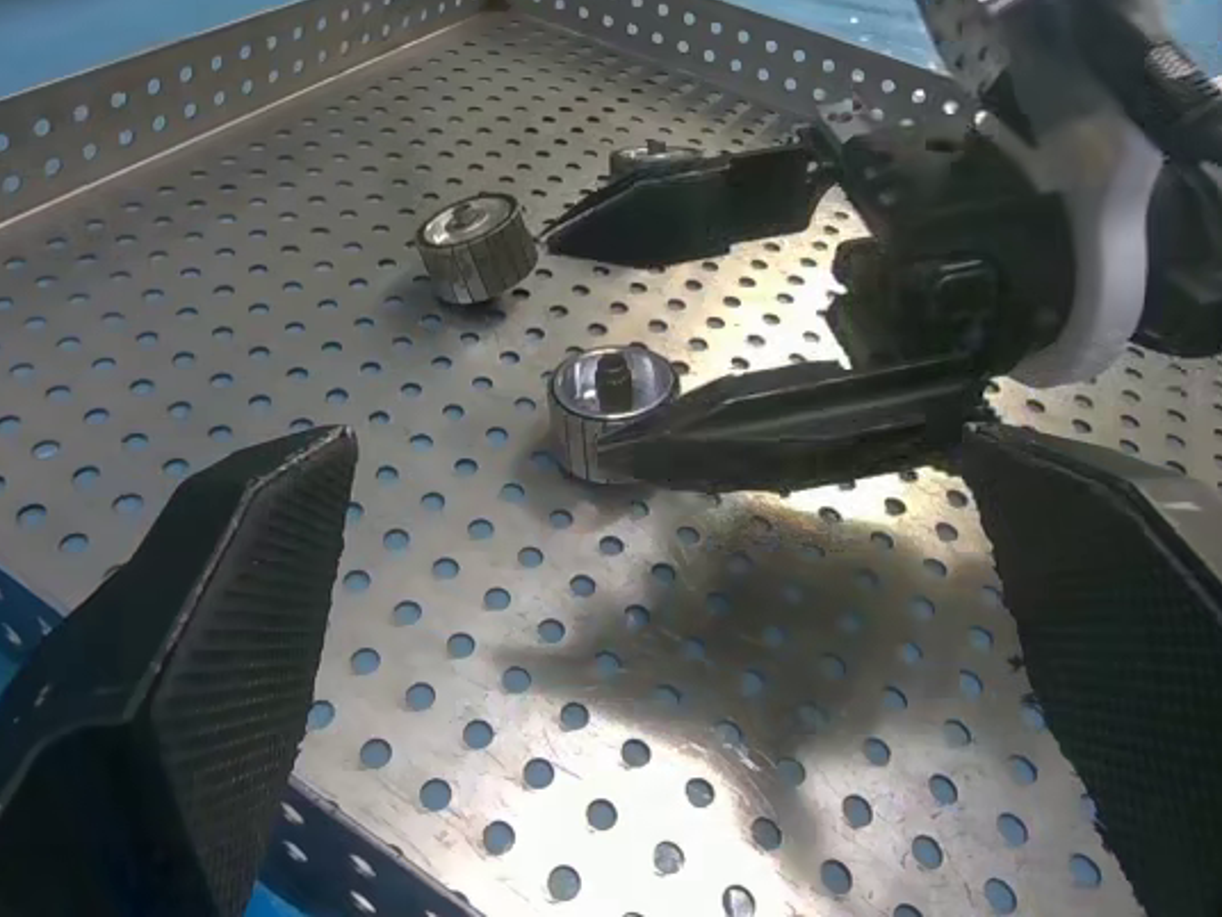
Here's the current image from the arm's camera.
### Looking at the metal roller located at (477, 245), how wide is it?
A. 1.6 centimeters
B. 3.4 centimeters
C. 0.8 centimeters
B

